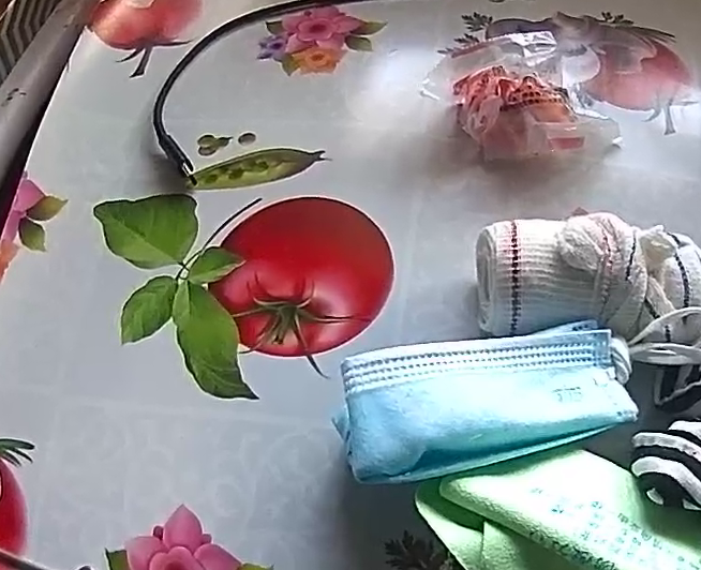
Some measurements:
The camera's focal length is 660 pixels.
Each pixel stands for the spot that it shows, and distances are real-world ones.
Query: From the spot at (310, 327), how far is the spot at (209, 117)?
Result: about 0.119 meters
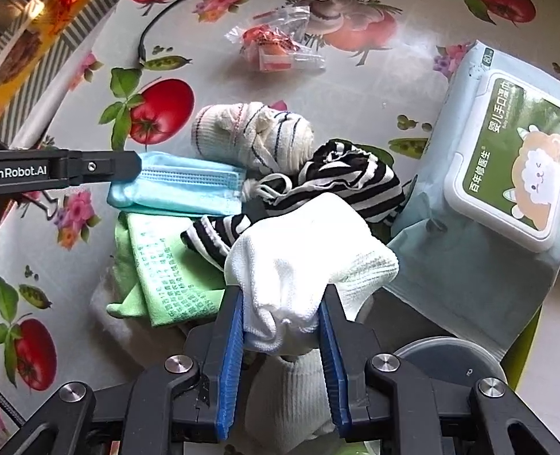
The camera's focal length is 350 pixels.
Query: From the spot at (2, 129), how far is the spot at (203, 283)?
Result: about 0.357 meters
